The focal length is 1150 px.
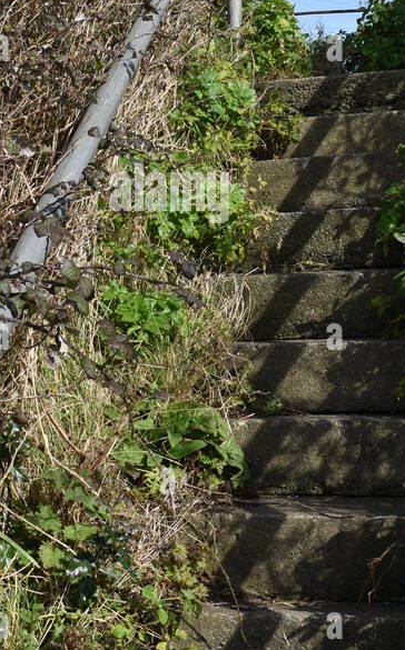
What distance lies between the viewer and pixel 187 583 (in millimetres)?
3247

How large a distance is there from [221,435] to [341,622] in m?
0.73

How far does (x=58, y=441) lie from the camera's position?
10.3 ft

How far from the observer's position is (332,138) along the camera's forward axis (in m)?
5.22

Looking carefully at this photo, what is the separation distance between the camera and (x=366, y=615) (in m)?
3.19

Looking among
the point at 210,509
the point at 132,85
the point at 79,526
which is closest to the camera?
the point at 79,526

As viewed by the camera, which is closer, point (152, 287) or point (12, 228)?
point (12, 228)

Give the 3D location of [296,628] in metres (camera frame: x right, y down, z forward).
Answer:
(0.25, 0.82, 3.18)

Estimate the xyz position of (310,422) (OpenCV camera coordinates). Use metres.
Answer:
(0.35, 0.31, 3.74)

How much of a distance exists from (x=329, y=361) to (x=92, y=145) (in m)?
1.34

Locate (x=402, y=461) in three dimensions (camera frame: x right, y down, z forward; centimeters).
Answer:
(61, 42, 361)

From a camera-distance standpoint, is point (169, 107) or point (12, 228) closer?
point (12, 228)

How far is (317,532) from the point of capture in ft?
11.1

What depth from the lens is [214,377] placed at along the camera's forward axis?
390cm

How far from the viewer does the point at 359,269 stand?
4.55 m

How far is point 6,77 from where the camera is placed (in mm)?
3148

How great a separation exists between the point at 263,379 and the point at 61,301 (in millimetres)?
1396

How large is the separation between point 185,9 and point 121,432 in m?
2.49

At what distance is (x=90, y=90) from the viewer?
11.4 ft

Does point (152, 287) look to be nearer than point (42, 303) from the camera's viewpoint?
No

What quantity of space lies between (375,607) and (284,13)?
3.77 metres

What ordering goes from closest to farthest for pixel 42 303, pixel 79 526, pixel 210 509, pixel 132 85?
1. pixel 42 303
2. pixel 79 526
3. pixel 210 509
4. pixel 132 85

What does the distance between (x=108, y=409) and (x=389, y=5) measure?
3.60 metres
